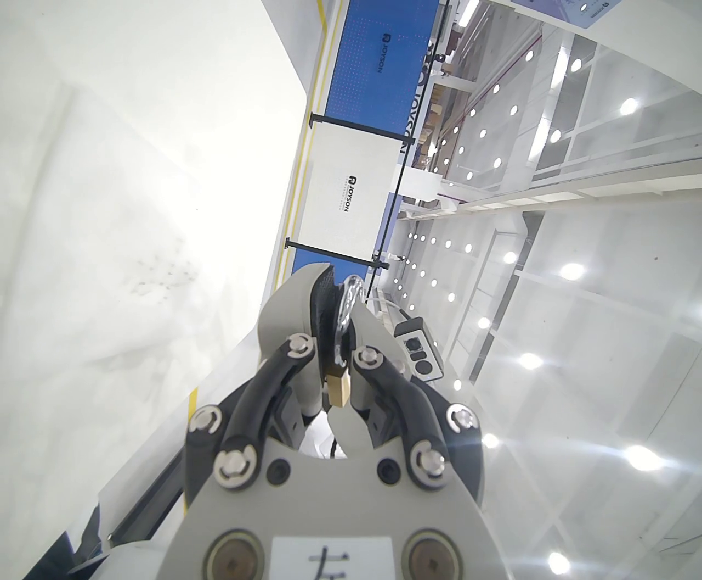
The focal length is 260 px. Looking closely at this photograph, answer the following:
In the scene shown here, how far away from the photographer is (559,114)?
560.6 cm

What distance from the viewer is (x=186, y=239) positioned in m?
0.309

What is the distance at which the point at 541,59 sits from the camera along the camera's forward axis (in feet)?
19.395

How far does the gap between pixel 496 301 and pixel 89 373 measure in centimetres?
797.7

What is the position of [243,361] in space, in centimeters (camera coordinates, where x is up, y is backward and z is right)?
(-77.8, -282.0, -106.7)

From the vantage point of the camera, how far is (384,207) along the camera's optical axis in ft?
9.974

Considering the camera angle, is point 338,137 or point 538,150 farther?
point 538,150

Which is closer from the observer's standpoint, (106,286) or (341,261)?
(106,286)

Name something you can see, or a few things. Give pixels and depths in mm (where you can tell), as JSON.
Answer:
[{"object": "white tabletop", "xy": [108, 218], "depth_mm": 201}, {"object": "lock", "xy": [340, 386]}]

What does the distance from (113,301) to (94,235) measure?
67 mm

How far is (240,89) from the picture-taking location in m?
0.322

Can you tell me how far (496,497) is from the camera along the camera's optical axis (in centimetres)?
563.3

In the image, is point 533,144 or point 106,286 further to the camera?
point 533,144

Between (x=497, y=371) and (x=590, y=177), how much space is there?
14.995ft

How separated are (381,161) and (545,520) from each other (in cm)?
705.2

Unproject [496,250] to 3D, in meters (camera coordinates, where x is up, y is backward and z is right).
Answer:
(1.086, -7.174, 4.310)

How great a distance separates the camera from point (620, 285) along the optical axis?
169.66 inches

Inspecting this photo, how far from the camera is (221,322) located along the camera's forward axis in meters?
0.492
